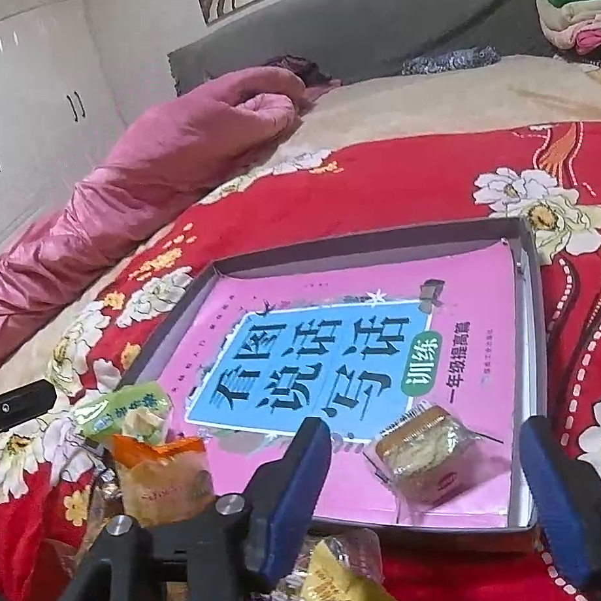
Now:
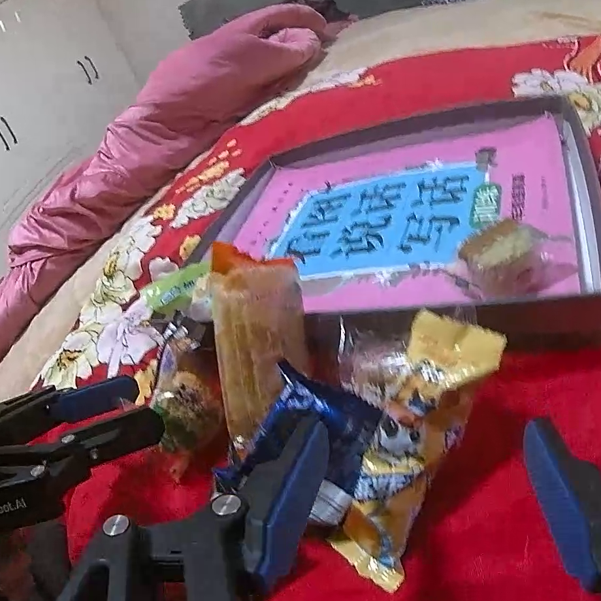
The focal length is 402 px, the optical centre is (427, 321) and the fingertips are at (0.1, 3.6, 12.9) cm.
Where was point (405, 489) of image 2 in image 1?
out of view
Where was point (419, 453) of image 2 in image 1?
out of view
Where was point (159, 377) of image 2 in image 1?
[90, 513]
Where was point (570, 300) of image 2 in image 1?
[491, 534]
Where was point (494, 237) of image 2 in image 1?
[415, 432]
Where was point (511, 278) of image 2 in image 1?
[431, 483]
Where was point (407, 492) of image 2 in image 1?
out of view
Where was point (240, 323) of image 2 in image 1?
[148, 516]
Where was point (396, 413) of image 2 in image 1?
out of view
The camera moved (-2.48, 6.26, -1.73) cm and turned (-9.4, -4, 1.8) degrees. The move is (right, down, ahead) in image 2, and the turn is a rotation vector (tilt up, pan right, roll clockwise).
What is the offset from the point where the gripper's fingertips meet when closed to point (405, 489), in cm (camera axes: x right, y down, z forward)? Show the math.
Same point in image 1: out of view, so can't triangulate
Depth ≈ 13.8 cm
Right of the camera ≈ -0.8 cm
Down from the camera ≈ 6.2 cm
From the fingertips = (right, down, depth) - fingertips = (-0.8, 6.2, 13.8) - (0.1, 3.6, 12.9) = (-0.9, 2.6, 0.9) cm
Would the fingertips close on that exact spot? no
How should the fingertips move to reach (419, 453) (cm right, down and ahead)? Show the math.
Same point in image 1: out of view, so can't triangulate
Depth ≈ 13.6 cm
Right of the camera ≈ -0.3 cm
Down from the camera ≈ 4.7 cm
From the fingertips = (right, down, depth) - fingertips = (-0.3, 4.7, 13.6) - (0.1, 3.6, 12.9) = (-0.4, 1.1, 0.7) cm
Would the fingertips close on that exact spot? maybe
